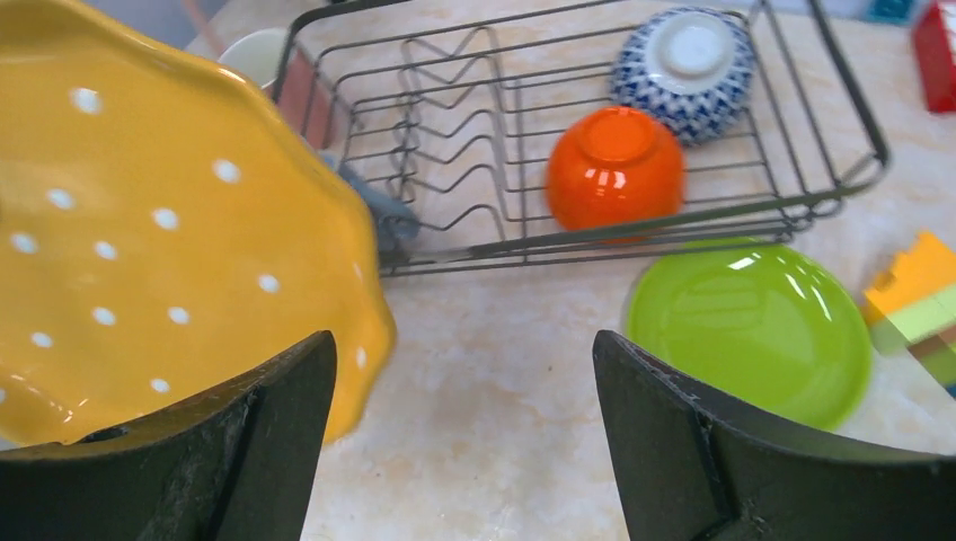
For the lime green plate at <745, 316> to be deleted by the crop, which half of the frame should be trimmed off, right or left? -> right
For a person standing where the camera is and facing the same way, which hand, left or right, is farther from the ribbed yellow scalloped plate at <187, 237>? -> right
